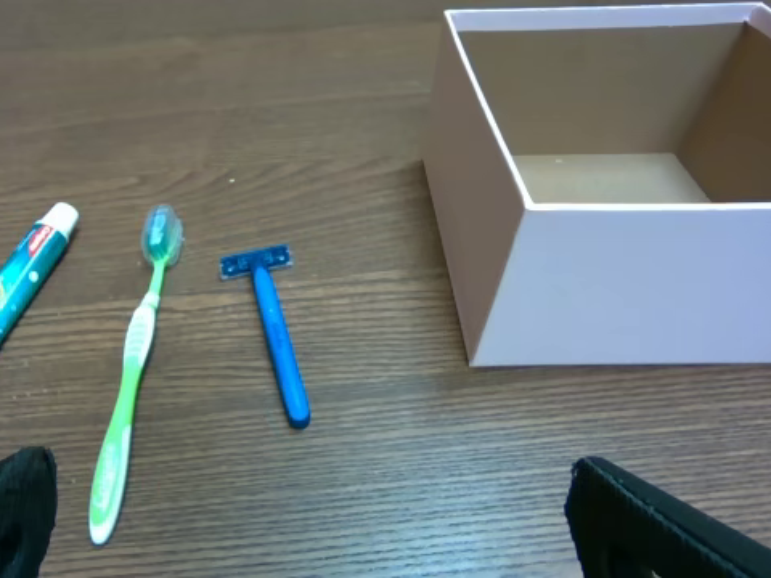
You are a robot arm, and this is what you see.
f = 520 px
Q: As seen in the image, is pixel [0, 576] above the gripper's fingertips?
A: No.
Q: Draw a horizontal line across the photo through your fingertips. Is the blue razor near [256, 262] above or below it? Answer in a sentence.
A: The blue razor near [256, 262] appears above the fingertips in the photo.
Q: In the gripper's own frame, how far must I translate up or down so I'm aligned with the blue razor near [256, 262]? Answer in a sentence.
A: You'd move 4.7 cm down.
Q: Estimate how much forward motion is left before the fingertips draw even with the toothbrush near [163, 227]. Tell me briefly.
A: 22.1 cm more.
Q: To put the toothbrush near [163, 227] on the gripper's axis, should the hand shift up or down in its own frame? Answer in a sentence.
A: Move down.
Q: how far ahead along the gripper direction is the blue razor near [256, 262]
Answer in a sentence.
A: It's 21.0 cm.
